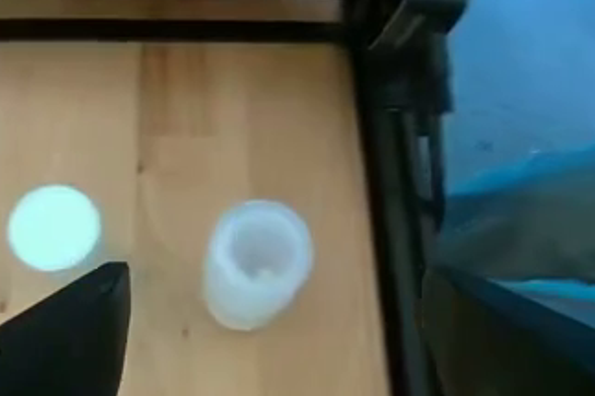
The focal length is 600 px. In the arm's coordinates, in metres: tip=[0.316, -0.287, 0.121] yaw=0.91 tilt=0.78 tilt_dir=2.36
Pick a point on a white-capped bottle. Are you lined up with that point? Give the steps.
White-capped bottle: pixel (54, 227)
Spot straight below the gripper: (209, 380)
Error right in the picture ≈ -0.052 m
Error up in the picture ≈ 0.036 m
Picture right, in the arm's axes = (cos(yaw), sin(yaw)) = (cos(0.91), sin(0.91)) = (0.614, 0.790)
Picture up, in the arm's axes = (-sin(yaw), cos(yaw)) = (-0.790, 0.614)
Move = error right × picture right + error up × picture up = -0.052 × (0.614, 0.790) + 0.036 × (-0.790, 0.614) = (-0.060, -0.019) m
New position = tip + move = (0.316, -0.287) + (-0.060, -0.019) = (0.256, -0.306) m
Length of the move = √((-0.060)² + (-0.019)²) = 0.063 m
Lined up (within 0.02 m)? 0.063 ≥ 0.02, so no
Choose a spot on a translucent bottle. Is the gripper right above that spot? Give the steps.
Translucent bottle: pixel (258, 262)
Spot straight below the gripper: (209, 380)
Error right in the picture ≈ 0.009 m
Error up in the picture ≈ 0.027 m
Picture right, in the arm's axes = (cos(yaw), sin(yaw)) = (cos(0.91), sin(0.91)) = (0.614, 0.790)
Picture up, in the arm's axes = (-sin(yaw), cos(yaw)) = (-0.790, 0.614)
Move = error right × picture right + error up × picture up = 0.009 × (0.614, 0.790) + 0.027 × (-0.790, 0.614) = (-0.016, 0.024) m
New position = tip + move = (0.316, -0.287) + (-0.016, 0.024) = (0.300, -0.263) m
Length of the move = √((-0.016)² + 0.024²) = 0.029 m
Lined up (within 0.02 m)? 0.029 ≥ 0.02, so no
